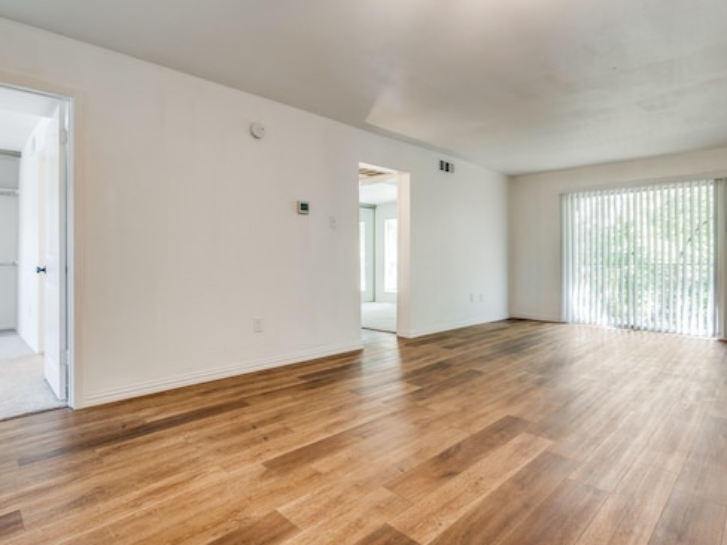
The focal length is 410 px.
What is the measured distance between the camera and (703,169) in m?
5.45

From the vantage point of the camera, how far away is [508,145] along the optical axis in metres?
5.29

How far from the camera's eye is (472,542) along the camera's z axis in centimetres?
153

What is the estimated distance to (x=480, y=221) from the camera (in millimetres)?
6622

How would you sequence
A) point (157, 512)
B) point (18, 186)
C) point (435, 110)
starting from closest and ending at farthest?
1. point (157, 512)
2. point (435, 110)
3. point (18, 186)

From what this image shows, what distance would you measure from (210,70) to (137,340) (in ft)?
7.09

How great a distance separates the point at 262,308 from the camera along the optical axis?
3.82 meters

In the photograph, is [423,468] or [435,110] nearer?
[423,468]

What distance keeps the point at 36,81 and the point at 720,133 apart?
259 inches

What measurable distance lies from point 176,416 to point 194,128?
87.5 inches

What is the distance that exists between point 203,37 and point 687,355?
5.52 meters

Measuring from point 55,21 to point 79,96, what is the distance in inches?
17.3

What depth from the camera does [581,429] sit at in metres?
2.54

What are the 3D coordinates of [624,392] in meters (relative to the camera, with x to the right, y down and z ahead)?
(2.04, 0.94, 3.24)

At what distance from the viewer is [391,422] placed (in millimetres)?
2630

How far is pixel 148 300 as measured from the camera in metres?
3.10

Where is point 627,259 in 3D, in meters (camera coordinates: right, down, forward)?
(3.88, -0.19, 6.04)

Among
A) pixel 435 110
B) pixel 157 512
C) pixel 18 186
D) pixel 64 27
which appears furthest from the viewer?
pixel 18 186

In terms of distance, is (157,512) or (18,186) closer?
(157,512)

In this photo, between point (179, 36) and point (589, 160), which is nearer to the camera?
point (179, 36)

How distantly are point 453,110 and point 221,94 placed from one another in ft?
7.19

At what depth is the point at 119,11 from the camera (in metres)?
2.41

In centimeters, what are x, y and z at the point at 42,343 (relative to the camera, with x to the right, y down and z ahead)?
(-336, 74, 425)
